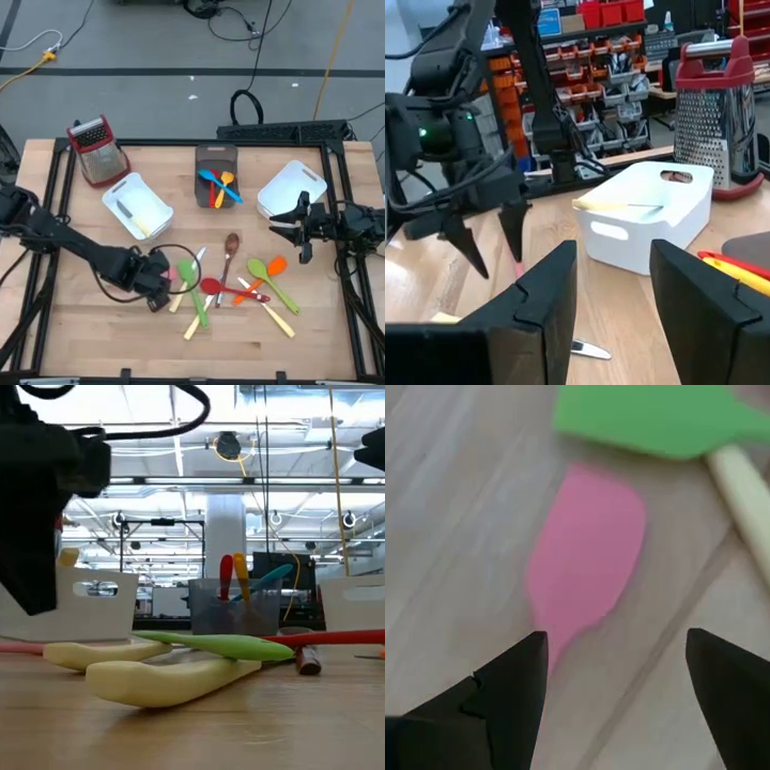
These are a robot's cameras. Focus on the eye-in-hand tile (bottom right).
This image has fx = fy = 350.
The green spatula at (x=720, y=428) is located 8.5 cm from the end effector's fingertips.
Right now, the pink spatula at (x=585, y=555) is 3.8 cm from the gripper tips.
